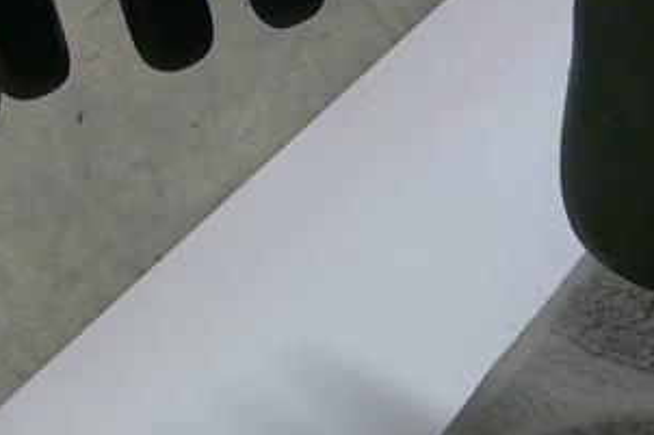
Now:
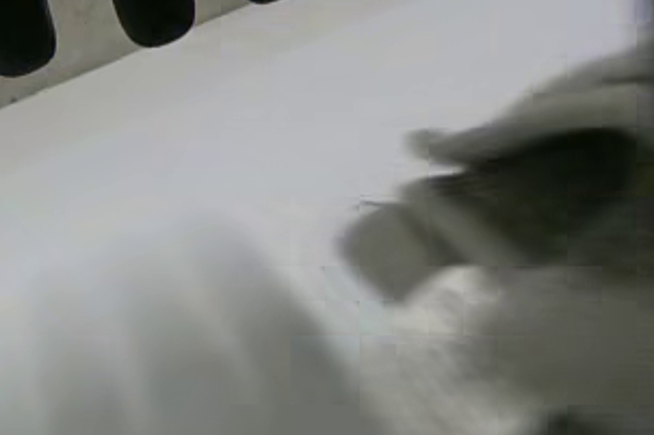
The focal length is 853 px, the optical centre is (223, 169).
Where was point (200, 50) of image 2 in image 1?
[349, 135]
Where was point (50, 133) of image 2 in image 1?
[248, 271]
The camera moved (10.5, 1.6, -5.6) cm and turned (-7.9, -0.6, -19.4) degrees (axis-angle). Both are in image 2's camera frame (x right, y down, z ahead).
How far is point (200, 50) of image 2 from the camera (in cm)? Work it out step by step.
In image 1: (349, 135)
Lens distortion: small
With the camera's turn undone = (349, 135) rotated by (7.9, 0.6, 19.4) degrees = (384, 64)
Disparity in x = 384 - 200 = 184 px
Pixels from centre = 384 - 223 = 161 px
Depth = (focal length × move right - pixels from centre × move ahead) / disparity = (853 × 10.5 - 161 × (-5.6)) / 184 = (8956.5 - (-901.6)) / 184 = 9858.1 / 184 = 53.6 cm
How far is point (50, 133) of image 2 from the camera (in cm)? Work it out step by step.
In image 1: (248, 271)
Lens distortion: small
With the camera's turn undone = (248, 271) rotated by (7.9, 0.6, 19.4) degrees = (241, 159)
Disparity in x = 241 - 50 = 191 px
Pixels from centre = 241 - 223 = 18 px
Depth = (focal length × move right - pixels from centre × move ahead) / disparity = (853 × 10.5 - 18 × (-5.6)) / 191 = (8956.5 - (-100.8)) / 191 = 9057.3 / 191 = 47.4 cm
